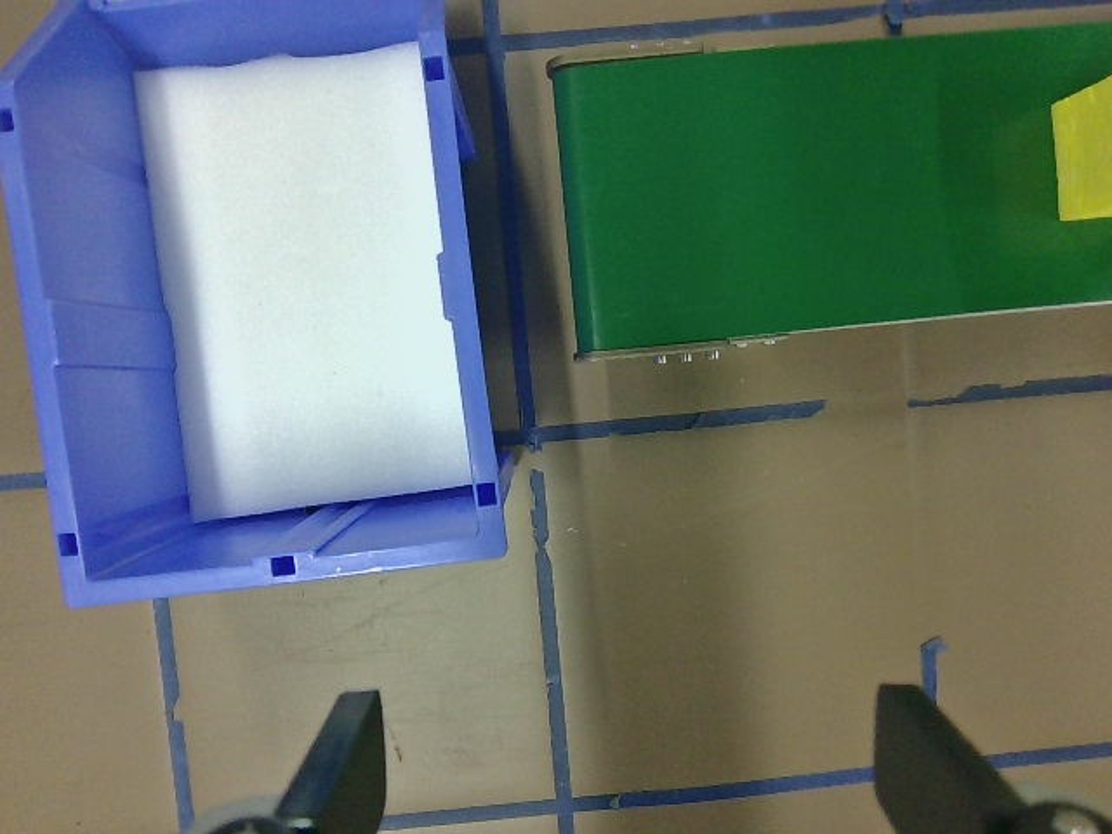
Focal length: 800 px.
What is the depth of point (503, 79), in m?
0.485
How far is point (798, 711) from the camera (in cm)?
51.1
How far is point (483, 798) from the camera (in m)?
0.514
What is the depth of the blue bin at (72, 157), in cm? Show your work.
Physical size ≈ 20.0 cm
Opposite edges: (22, 309), (468, 259)
Size in the image = √((468 − 22)² + (309 − 259)²) = 449 px
Depth = focal length × physical size / size in the image = 800 × 20.0 / 449 = 35.6 cm
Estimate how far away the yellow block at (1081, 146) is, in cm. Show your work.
Physical size ≈ 6.4 cm
Opposite edges: (1081, 91), (1081, 218)
Size in the image = 218 − 91 = 127 px
Depth = focal length × physical size / size in the image = 800 × 6.4 / 127 = 40.3 cm
